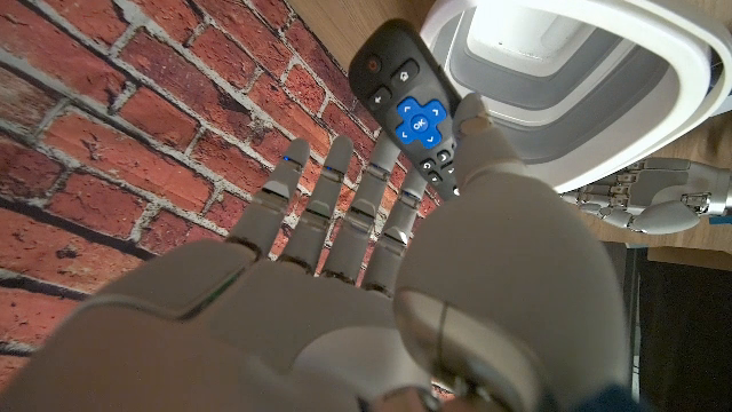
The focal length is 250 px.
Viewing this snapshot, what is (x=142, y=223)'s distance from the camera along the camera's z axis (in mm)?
370

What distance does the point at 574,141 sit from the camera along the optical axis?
31.0 cm

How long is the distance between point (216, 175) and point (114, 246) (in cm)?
15.9

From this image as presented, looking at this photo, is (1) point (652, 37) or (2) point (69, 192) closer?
(1) point (652, 37)

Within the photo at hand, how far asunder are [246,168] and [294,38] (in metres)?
0.26

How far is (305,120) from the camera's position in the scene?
0.53 metres

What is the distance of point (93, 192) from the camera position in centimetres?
34.3

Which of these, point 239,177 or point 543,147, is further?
point 239,177

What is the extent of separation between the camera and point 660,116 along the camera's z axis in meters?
0.21

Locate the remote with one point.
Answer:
(415, 115)

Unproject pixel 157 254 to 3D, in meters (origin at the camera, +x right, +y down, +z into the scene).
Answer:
(-0.317, 0.055, 0.379)

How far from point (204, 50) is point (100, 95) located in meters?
0.15

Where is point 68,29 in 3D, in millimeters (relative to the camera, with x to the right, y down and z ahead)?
(-391, -222, 329)

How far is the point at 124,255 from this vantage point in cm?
35.7

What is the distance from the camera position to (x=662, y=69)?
8.66 inches

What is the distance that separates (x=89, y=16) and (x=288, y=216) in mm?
367

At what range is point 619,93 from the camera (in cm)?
26.8

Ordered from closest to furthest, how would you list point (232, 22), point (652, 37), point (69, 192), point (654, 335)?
point (652, 37) < point (69, 192) < point (232, 22) < point (654, 335)
